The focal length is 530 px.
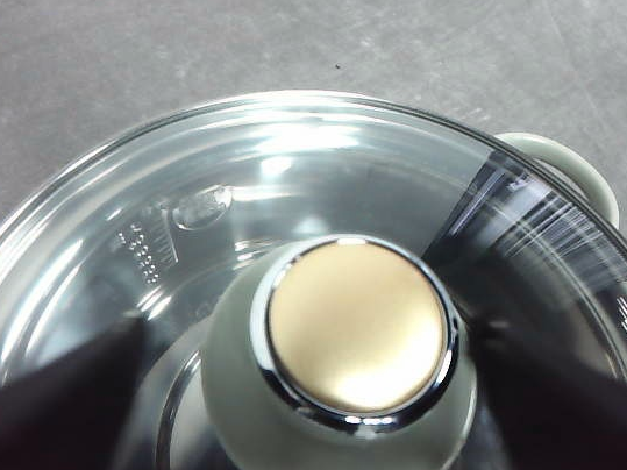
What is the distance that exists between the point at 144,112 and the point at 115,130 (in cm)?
2.6

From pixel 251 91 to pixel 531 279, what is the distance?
276 mm

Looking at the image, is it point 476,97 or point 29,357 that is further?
point 476,97

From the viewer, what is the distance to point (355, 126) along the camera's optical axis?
0.720ft

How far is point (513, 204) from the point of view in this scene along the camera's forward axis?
0.216 meters

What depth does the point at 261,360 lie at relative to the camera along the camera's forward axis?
0.386ft

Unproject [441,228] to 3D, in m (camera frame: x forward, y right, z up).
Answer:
(0.225, 0.054, 0.003)

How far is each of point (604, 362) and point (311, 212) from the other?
123 millimetres

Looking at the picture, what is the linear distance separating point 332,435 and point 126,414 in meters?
0.048

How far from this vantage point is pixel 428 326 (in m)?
0.123

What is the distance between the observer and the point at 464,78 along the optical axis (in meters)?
0.437

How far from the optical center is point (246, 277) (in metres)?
0.145

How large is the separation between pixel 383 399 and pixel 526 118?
14.44 inches

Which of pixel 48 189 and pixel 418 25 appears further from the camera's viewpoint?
pixel 418 25

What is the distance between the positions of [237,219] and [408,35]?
31.5cm

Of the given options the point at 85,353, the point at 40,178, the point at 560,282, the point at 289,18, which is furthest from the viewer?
the point at 289,18

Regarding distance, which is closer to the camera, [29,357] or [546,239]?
[29,357]

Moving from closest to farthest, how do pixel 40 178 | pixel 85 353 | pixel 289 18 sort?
pixel 85 353 → pixel 40 178 → pixel 289 18

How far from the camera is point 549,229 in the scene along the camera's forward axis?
0.210m

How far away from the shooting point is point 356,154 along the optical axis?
0.220 metres

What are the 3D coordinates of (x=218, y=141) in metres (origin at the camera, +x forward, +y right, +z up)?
(0.209, -0.038, 0.037)

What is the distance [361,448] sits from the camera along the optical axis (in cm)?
12.3

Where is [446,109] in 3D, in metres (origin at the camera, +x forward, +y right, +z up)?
(0.418, 0.105, 0.099)
